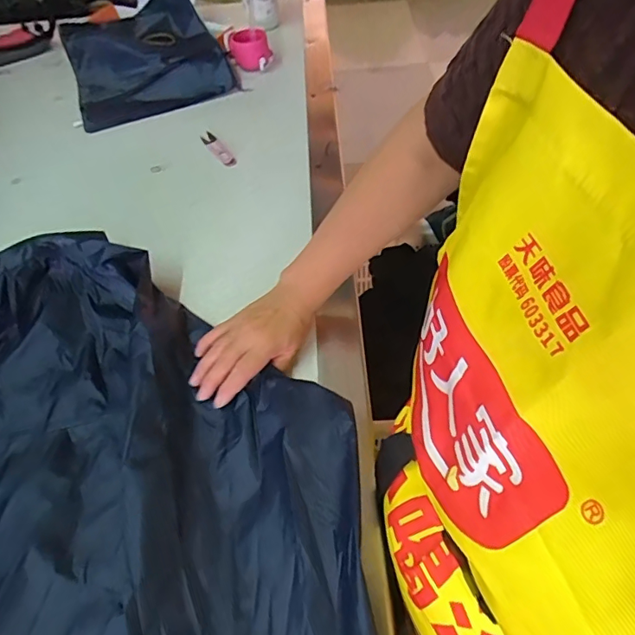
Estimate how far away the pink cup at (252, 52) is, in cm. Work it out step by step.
Edge pixels: (228, 50), (271, 50)
Actual size ≈ 8.0 cm
Apparent size = 271 - 228 = 43 px
Focal length ≈ 490 px
Depth = focal length * actual size / apparent size = 490 * 8.0 / 43 = 91.2 cm
